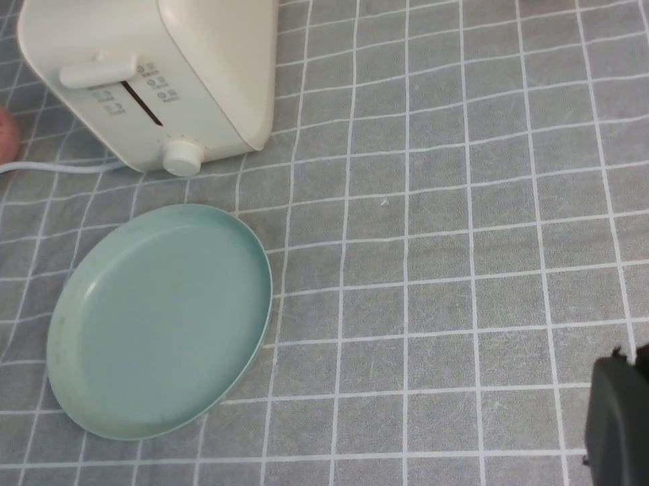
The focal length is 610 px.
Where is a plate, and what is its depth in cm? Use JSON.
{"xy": [159, 325], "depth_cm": 48.4}
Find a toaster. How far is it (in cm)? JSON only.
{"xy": [156, 66], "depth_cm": 41.7}
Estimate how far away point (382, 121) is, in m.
0.520
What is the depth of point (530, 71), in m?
0.503
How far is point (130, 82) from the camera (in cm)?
42.5
